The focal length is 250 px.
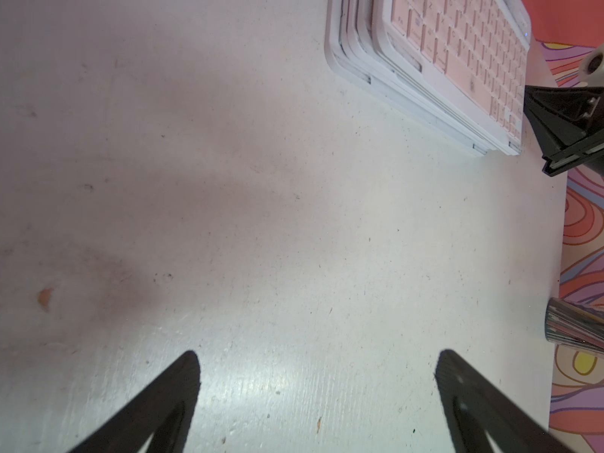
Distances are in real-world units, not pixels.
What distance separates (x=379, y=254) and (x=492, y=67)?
0.684 ft

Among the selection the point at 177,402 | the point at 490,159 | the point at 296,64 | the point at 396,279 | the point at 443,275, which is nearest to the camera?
the point at 177,402

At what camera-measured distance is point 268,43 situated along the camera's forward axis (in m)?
0.14

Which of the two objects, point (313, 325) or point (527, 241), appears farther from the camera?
point (527, 241)

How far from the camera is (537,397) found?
17.96 inches

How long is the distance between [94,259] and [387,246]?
18.2 centimetres

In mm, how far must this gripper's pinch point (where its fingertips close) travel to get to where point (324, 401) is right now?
102

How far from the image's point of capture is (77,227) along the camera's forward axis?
0.342ft

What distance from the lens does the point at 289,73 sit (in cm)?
15.1

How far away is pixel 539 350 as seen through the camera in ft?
1.50

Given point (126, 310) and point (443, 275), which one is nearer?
point (126, 310)

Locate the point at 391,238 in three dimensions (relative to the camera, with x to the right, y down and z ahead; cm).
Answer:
(7.6, 0.9, 20.8)

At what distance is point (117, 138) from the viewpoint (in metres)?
0.11

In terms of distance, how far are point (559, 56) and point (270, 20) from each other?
0.64m

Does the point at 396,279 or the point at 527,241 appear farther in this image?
the point at 527,241

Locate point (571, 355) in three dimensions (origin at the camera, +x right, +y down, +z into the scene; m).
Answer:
(0.610, 0.273, 0.534)

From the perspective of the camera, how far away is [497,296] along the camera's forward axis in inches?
13.21

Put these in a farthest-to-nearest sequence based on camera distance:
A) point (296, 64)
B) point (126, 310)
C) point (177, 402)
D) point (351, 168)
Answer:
1. point (351, 168)
2. point (296, 64)
3. point (126, 310)
4. point (177, 402)

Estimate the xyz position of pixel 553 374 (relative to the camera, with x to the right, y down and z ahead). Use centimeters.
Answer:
(58.5, 32.2, 55.3)

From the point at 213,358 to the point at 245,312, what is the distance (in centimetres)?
2.5

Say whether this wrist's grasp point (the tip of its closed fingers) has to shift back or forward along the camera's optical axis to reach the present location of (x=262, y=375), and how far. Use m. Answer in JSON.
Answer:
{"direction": "forward", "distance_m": 0.053}

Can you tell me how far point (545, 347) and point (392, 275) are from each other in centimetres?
53.0

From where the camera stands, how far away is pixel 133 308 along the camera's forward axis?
0.12 m

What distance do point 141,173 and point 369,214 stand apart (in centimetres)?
14.6

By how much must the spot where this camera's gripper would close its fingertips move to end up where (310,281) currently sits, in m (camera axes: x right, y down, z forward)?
(0.000, -0.016, 0.069)

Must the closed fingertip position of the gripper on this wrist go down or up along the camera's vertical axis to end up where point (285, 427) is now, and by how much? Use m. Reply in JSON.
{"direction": "down", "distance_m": 0.067}

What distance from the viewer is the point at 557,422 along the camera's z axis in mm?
537
